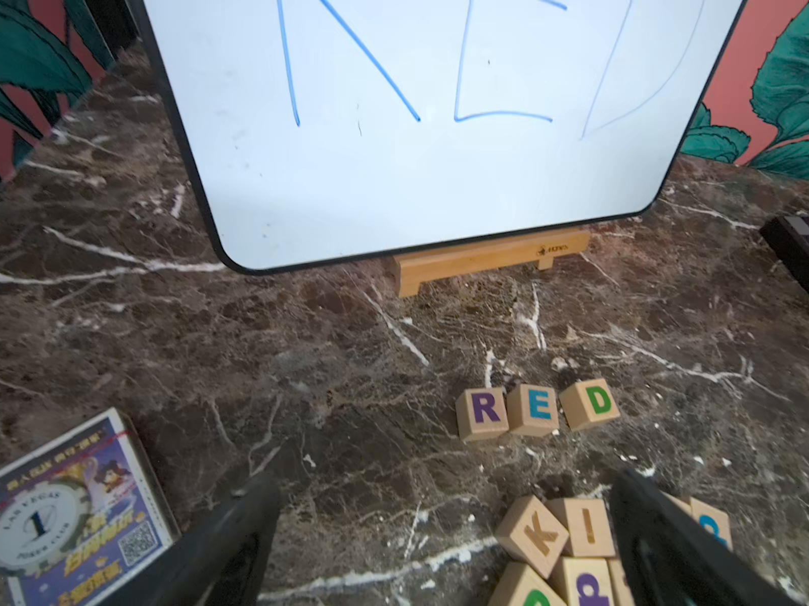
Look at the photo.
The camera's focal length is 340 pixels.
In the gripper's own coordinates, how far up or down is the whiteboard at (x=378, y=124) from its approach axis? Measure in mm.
Up: 80 mm
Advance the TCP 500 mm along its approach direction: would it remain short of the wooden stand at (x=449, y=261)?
No
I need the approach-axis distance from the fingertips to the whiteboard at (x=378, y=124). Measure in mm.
176 mm
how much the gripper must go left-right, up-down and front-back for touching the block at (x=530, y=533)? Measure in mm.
Right: 57 mm, down: 132 mm and forward: 63 mm
